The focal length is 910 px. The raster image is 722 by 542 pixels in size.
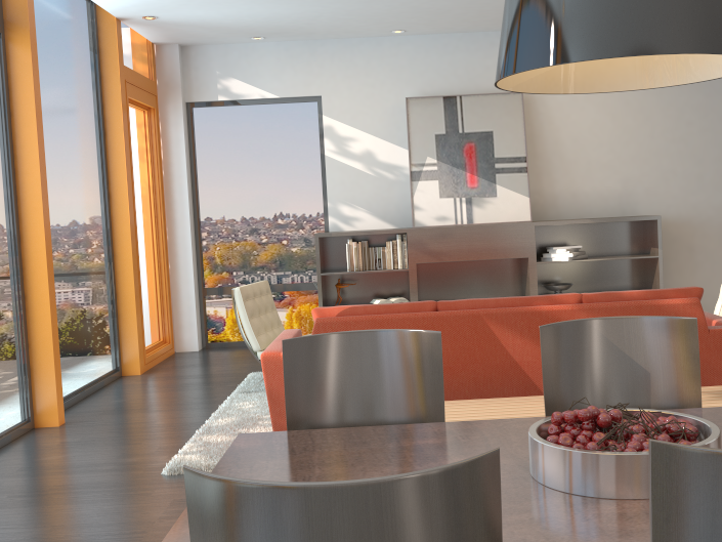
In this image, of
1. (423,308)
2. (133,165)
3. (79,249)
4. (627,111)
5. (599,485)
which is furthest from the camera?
(627,111)

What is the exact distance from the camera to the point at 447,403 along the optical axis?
15.0 feet

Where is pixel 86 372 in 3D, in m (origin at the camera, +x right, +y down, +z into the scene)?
(-2.19, 0.81, 7.44)

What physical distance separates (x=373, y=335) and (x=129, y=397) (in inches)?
190

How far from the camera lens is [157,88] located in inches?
371

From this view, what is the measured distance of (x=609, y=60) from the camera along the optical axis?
2245 mm

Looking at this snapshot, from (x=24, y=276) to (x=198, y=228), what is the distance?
3.48m

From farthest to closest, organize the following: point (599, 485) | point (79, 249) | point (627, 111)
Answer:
point (627, 111) → point (79, 249) → point (599, 485)

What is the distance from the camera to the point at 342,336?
2.82m

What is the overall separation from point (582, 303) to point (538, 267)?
4705 mm

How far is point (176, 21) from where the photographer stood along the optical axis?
8.28 m

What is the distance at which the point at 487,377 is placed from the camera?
15.6ft

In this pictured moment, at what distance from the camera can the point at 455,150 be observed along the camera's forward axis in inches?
362

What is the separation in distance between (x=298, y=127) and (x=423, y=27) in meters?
1.67

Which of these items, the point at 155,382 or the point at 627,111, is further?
the point at 627,111

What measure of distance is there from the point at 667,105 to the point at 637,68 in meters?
7.61

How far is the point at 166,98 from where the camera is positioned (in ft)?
30.8

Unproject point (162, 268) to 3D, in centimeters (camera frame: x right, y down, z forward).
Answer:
(-200, -2, 931)

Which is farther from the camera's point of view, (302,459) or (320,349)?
(320,349)

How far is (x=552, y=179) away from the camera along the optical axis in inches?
370

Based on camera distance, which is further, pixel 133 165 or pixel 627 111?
pixel 627 111

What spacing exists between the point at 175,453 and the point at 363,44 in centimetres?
539

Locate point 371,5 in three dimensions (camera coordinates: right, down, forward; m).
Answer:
(0.09, -2.33, 7.96)
